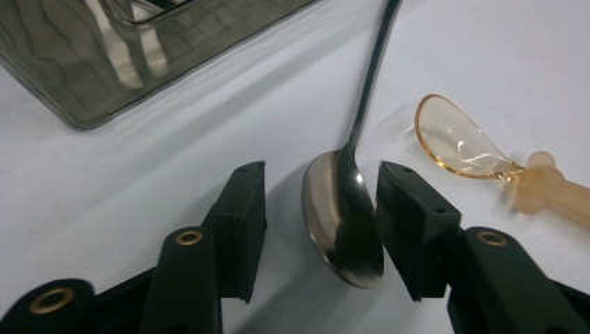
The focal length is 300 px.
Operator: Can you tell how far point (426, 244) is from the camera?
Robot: 6.9 centimeters
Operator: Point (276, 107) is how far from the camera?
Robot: 13.2 centimeters
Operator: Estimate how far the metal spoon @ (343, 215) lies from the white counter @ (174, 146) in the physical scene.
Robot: 7.3 centimeters
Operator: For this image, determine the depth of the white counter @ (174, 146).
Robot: 12.1 centimeters
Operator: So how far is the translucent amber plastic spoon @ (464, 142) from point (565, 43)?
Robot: 9.8 centimeters
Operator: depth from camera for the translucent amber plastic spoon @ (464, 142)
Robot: 13.1 centimeters
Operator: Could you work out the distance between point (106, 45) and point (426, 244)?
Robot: 11.4 centimeters
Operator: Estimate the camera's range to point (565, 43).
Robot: 16.3 centimeters
